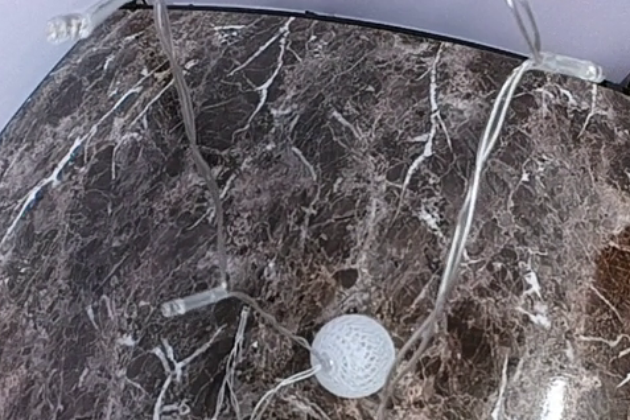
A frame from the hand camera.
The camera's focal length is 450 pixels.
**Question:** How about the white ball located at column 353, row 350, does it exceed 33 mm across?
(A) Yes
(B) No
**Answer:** (A) Yes

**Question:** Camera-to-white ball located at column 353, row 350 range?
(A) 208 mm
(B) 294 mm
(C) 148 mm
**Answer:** (B) 294 mm

